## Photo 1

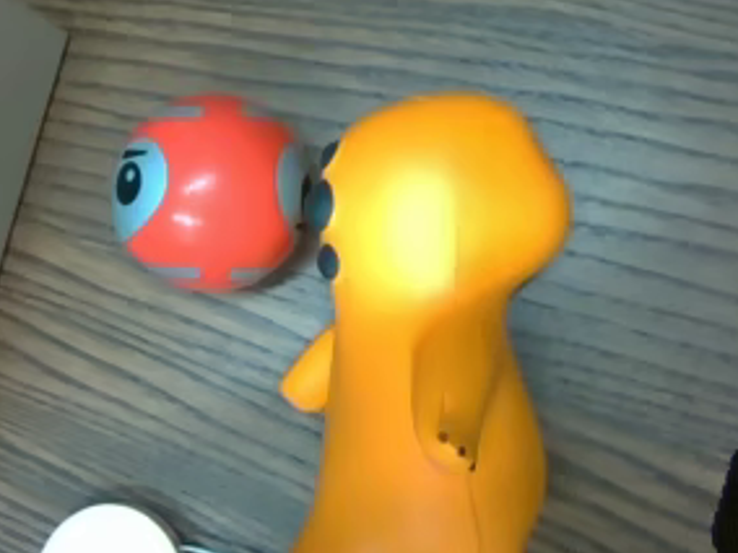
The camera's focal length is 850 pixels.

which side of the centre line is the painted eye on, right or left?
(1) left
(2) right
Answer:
(1) left
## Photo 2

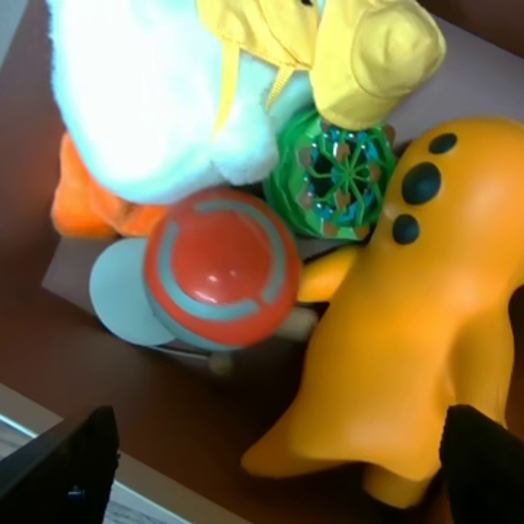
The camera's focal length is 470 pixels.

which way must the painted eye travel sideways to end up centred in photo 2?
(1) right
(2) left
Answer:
(2) left
